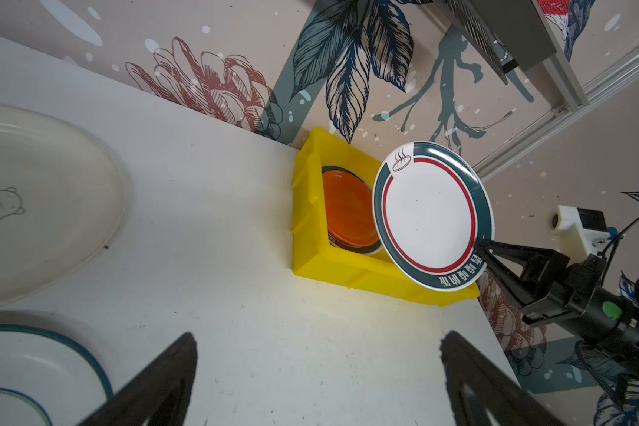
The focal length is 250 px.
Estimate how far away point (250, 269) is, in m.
0.340
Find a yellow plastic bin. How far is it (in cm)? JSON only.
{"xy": [323, 262], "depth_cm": 33.8}
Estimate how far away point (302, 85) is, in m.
0.477
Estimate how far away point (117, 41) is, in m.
0.361
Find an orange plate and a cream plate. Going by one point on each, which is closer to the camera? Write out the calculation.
Orange plate: at (348, 193), depth ≈ 48.2 cm
Cream plate: at (43, 188), depth ≈ 25.8 cm
Depths: 25.8 < 48.2
Closer to the camera: cream plate
